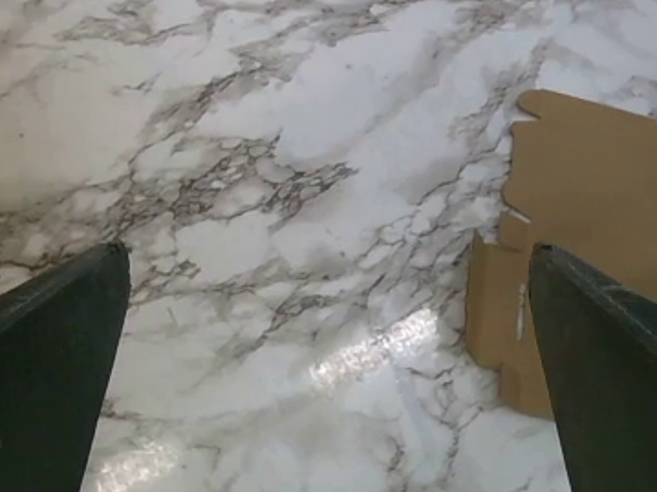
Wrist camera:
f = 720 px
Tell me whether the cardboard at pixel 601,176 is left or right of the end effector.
It's right for the cardboard at pixel 601,176.
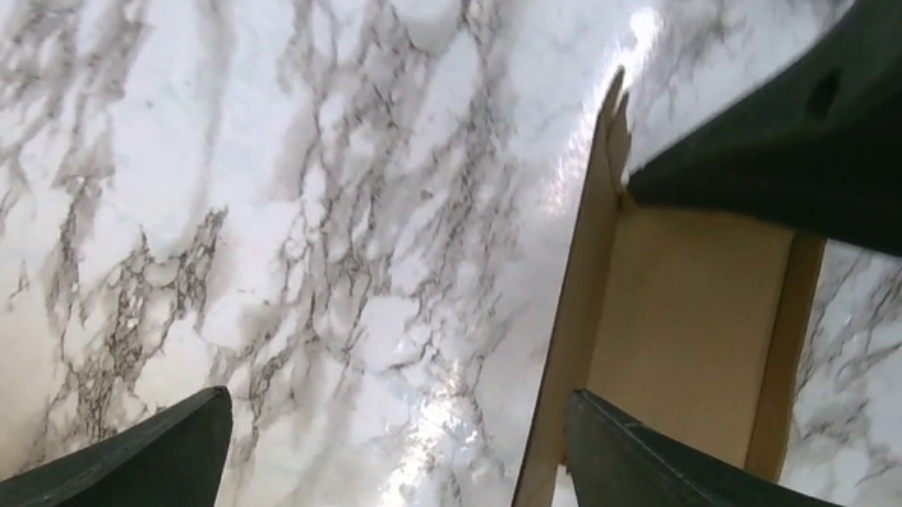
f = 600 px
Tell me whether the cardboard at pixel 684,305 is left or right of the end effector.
It's right for the cardboard at pixel 684,305.
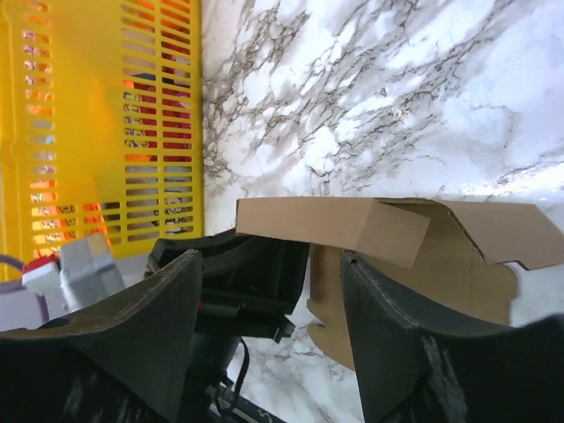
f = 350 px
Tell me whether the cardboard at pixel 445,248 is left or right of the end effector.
It's right for the cardboard at pixel 445,248.
